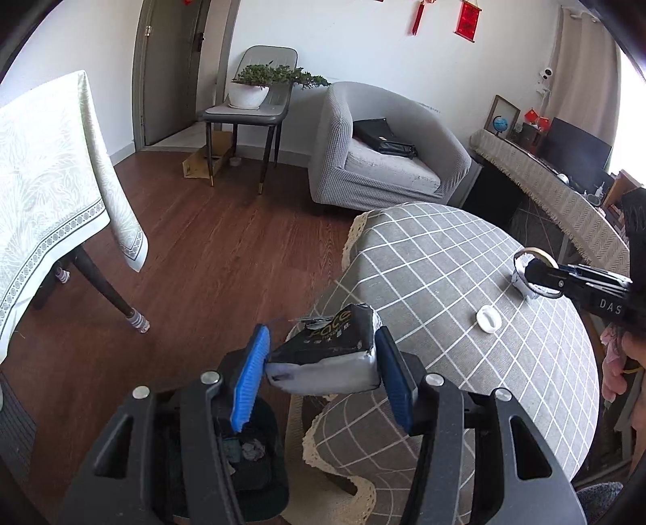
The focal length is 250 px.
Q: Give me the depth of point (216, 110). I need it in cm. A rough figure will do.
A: 101 centimetres
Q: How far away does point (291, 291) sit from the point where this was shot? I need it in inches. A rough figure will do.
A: 34 inches
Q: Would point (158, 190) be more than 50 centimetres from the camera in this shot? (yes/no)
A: yes
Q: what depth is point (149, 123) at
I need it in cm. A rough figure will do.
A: 152 centimetres
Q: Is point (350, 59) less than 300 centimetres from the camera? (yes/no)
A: yes
